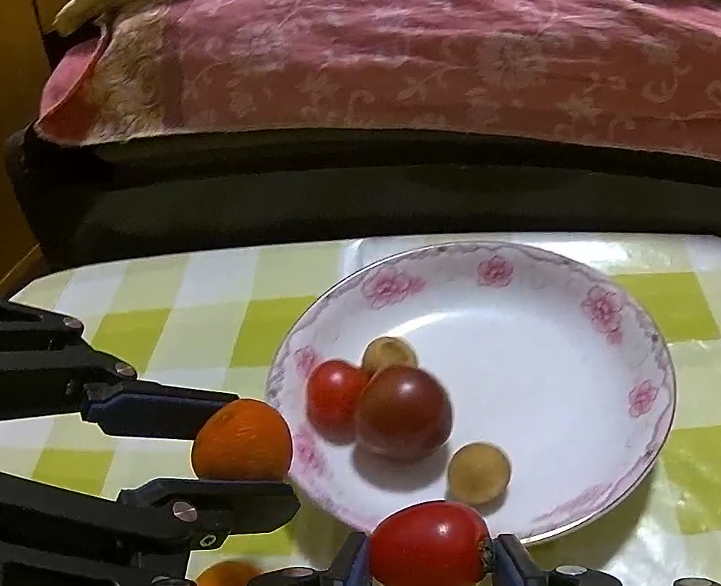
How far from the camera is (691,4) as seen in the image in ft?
0.93

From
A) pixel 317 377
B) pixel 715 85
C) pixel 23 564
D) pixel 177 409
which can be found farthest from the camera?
pixel 715 85

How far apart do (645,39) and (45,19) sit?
913 mm

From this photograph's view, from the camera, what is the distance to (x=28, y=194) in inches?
16.91

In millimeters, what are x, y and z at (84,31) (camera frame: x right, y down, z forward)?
(-251, -247, 435)

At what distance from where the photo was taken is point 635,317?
0.822 feet

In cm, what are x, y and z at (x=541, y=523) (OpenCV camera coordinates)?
(6.5, 8.2, 18.7)

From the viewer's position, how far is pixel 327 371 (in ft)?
0.84

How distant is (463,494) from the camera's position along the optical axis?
0.695ft

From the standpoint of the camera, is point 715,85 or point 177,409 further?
point 715,85

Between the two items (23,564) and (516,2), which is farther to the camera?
(516,2)

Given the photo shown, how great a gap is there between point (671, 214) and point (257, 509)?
0.31 m

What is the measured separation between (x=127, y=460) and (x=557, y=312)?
0.24 meters

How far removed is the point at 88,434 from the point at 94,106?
0.26 meters

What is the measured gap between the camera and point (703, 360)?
258mm

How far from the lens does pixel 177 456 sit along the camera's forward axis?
274 mm

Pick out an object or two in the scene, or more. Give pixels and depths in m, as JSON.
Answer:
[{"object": "red tomato", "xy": [427, 551], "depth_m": 0.129}, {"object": "plate", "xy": [554, 359], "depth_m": 0.269}]

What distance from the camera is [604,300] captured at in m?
0.27
